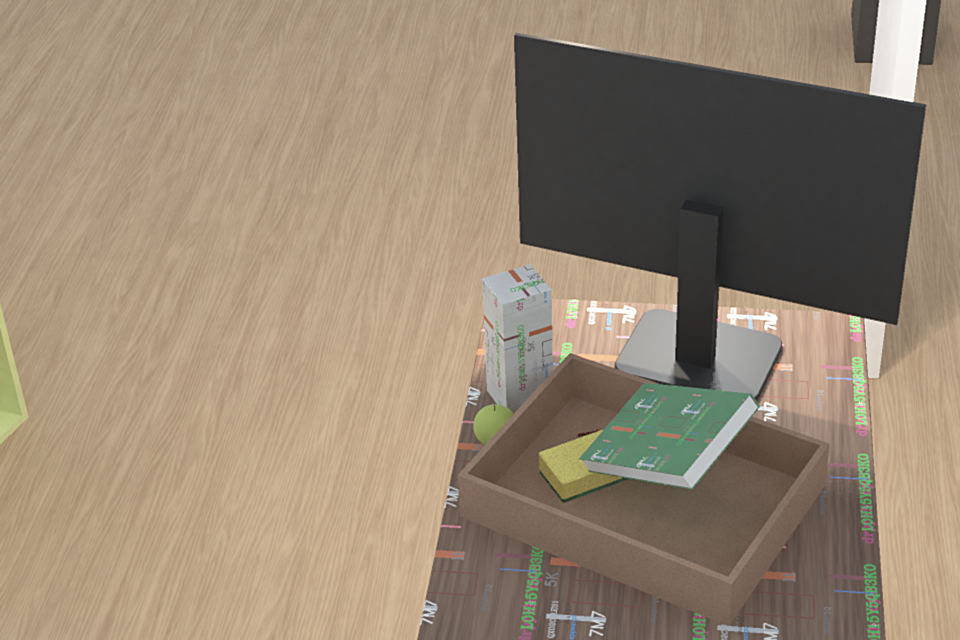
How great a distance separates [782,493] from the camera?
2436 millimetres

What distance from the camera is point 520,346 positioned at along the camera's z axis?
2.52 metres

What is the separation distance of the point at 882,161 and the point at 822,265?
0.20 m

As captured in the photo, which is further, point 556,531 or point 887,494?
point 887,494

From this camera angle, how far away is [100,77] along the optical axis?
520.3cm

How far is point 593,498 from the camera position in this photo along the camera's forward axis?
244.3cm

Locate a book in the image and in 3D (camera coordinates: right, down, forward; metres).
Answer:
[669,434], at (0.246, 0.149, 2.334)

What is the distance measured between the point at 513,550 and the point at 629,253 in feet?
1.64

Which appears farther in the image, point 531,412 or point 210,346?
point 210,346

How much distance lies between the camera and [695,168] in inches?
97.67

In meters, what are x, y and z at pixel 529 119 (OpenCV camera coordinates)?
(0.070, -0.284, 2.548)

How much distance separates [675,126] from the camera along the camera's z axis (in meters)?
2.45

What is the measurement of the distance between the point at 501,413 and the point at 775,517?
0.42m

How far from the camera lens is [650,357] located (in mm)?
2670

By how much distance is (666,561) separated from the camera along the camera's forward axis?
2.25 m

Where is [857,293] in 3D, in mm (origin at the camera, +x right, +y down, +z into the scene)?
(523, -37, 2492)

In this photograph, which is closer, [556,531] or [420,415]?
[556,531]

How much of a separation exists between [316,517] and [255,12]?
7.420 feet
